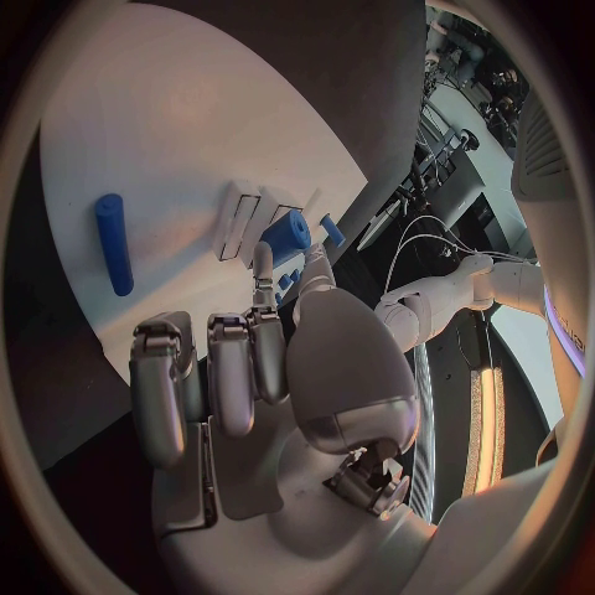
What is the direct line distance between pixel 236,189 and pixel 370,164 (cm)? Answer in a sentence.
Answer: The distance of pixel 236,189 from pixel 370,164 is about 24.4 cm.
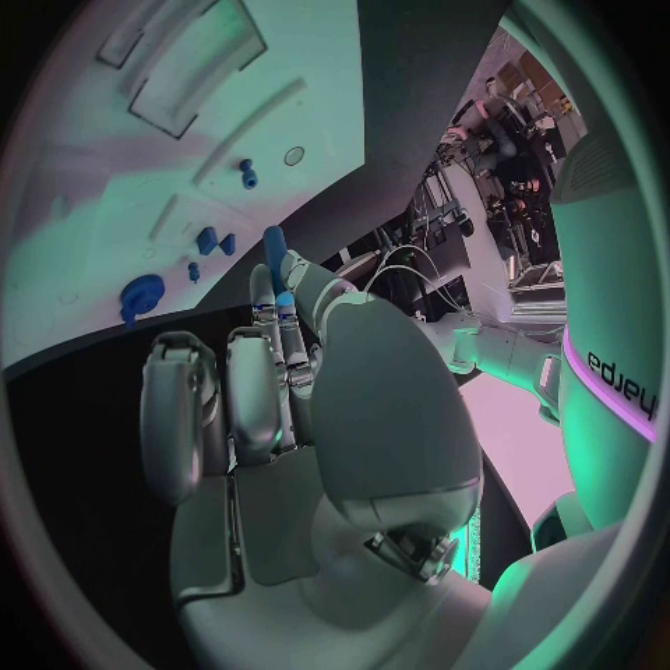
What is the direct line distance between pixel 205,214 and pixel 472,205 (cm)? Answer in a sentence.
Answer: The distance of pixel 205,214 from pixel 472,205 is about 363.0 cm.
